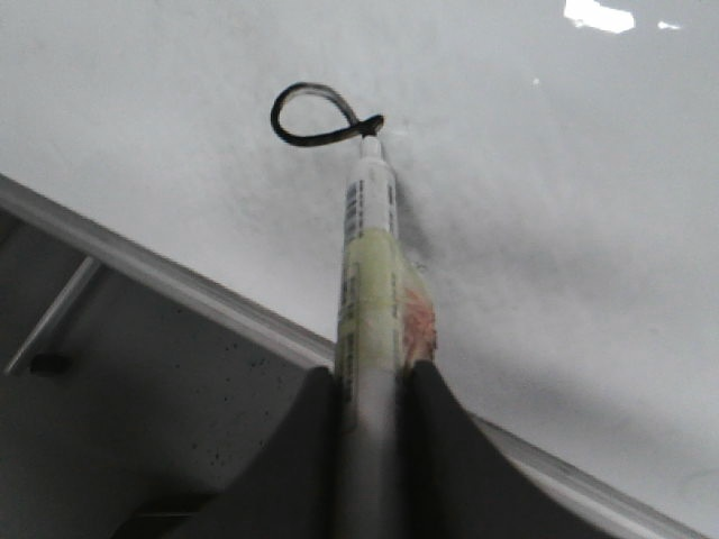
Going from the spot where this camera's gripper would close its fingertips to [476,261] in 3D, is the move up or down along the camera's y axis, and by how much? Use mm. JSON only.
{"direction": "up", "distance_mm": 31}

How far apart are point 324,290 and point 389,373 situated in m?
0.113

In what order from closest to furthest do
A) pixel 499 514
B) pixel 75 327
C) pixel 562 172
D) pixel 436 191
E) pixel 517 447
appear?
pixel 499 514 → pixel 562 172 → pixel 436 191 → pixel 517 447 → pixel 75 327

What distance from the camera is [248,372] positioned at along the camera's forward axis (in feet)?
3.661

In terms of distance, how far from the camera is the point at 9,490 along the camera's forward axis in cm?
108.5

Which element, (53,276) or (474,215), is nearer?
(474,215)

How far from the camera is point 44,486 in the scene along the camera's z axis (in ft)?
3.550

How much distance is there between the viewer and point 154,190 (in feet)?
0.770

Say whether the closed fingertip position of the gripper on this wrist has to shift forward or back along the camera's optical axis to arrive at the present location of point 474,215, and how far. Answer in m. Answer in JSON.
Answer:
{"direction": "forward", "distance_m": 0.060}

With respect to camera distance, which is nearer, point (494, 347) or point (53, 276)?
point (494, 347)

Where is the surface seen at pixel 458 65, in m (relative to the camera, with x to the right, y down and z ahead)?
(0.027, -0.055, 0.158)

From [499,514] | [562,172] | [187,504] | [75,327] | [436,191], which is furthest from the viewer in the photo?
[75,327]

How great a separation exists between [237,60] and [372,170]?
0.222ft

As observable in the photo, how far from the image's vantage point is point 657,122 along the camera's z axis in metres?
0.143

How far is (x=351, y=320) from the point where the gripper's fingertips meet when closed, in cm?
1.9

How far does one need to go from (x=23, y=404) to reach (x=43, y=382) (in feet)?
0.188

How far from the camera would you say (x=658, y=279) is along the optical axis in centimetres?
16.1

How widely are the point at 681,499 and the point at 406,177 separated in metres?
0.146

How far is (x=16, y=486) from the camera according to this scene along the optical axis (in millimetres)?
1086

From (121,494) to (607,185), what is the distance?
1152 millimetres

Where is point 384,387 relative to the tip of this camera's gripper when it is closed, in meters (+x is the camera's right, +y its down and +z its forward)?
(0.003, -0.007, -0.011)

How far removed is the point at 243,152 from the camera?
0.205 m

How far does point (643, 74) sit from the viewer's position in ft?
0.458

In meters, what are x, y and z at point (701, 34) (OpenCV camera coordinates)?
(0.079, -0.053, 0.130)

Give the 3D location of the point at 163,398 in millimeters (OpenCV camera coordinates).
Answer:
(-406, 284, 1119)

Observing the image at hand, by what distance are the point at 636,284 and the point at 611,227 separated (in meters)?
0.020

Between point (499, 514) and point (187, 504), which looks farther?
point (187, 504)
